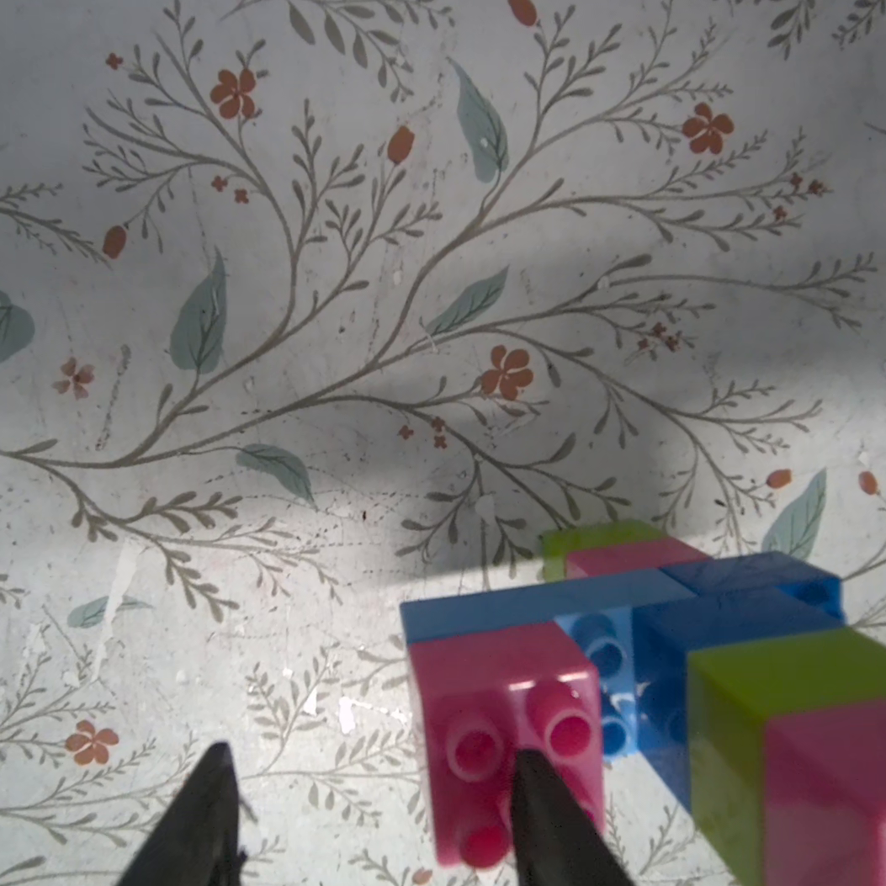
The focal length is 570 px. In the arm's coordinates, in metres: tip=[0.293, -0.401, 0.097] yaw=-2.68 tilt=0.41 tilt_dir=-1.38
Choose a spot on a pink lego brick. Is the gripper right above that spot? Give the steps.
Pink lego brick: pixel (506, 687)
Where the gripper would land: (362, 614)
Error right in the image ≈ 0.020 m
Error up in the image ≈ 0.013 m (measured parallel to the ground, though from here the point appears below the landing spot)
Image right, in the arm's axes = (cos(yaw), sin(yaw)) = (cos(-2.68), sin(-2.68)) = (-0.895, -0.445)
Image up, in the arm's axes = (-sin(yaw), cos(yaw)) = (0.445, -0.895)
Move = error right · image right + error up · image up = 0.020 · (-0.895, -0.445) + 0.013 · (0.445, -0.895) = (-0.012, -0.021) m
New position = tip + move = (0.293, -0.401) + (-0.012, -0.021) = (0.281, -0.422) m
Distance to move = √((-0.012)² + (-0.021)²) = 0.024 m
Lined up (within 0.02 m)? 0.024 ≥ 0.02, so no
